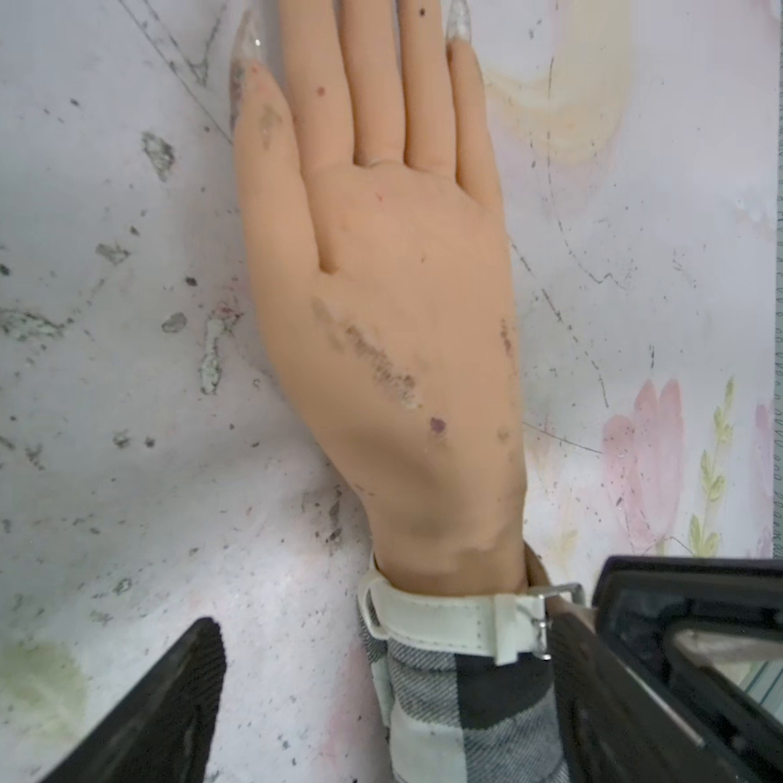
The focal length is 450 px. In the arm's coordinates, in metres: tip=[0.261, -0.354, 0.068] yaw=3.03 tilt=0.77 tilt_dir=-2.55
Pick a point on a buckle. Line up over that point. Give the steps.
Buckle: pixel (543, 591)
Spot straight below the gripper: (287, 567)
Error right in the image: about 0.051 m
Error up in the image: about -0.001 m
Image right, in the arm's axes = (cos(yaw), sin(yaw)) = (cos(3.03), sin(3.03)) = (-0.994, 0.111)
Image up, in the arm's axes = (-sin(yaw), cos(yaw)) = (-0.111, -0.994)
Move = error right * image right + error up * image up = 0.051 * (-0.994, 0.111) + (-0.001) * (-0.111, -0.994) = (-0.051, 0.007) m
New position = tip + move = (0.261, -0.354) + (-0.051, 0.007) = (0.210, -0.347) m
Distance to move = sqrt((-0.051)^2 + 0.007^2) = 0.051 m
Lined up already (within 0.02 m)? 0.051 >= 0.02, so no
